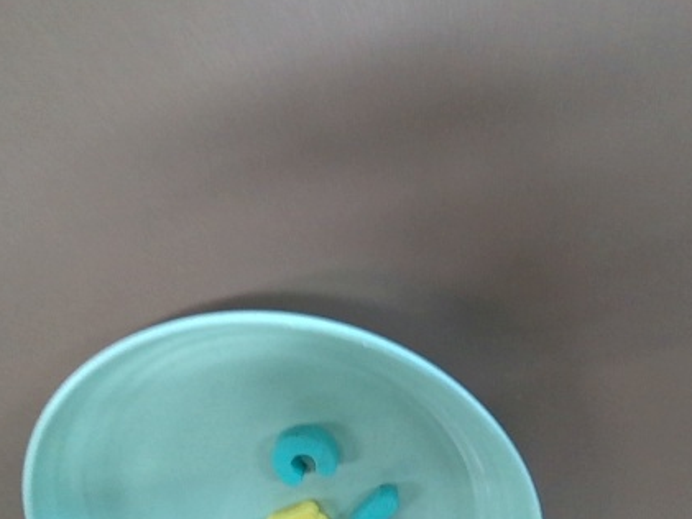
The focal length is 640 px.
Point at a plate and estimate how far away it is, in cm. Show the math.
Position in the image: (150, 477)
Edge pixels: (27, 514), (539, 514)
Apparent span = 539 - 27 = 512 px
Real span ~ 19.2 cm
Depth = focal length * real span / apparent span = 640 * 19.2 / 512 = 24.0 cm
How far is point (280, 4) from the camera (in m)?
0.182
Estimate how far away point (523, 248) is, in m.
0.206
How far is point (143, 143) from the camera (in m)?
0.203
